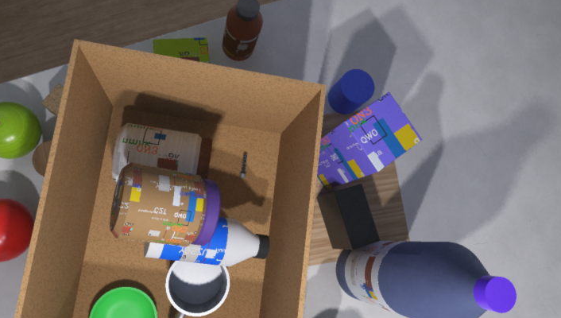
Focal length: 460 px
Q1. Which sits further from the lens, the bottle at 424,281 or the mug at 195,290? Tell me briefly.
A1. The mug is further away.

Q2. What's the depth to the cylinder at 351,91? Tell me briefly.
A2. I'd say 66.9 cm.

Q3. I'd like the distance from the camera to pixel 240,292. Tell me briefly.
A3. About 64.7 cm from the camera.

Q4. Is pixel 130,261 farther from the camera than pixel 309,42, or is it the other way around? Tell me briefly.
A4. That would be pixel 309,42.

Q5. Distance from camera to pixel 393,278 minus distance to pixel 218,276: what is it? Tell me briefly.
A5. Just about -14.7 cm.

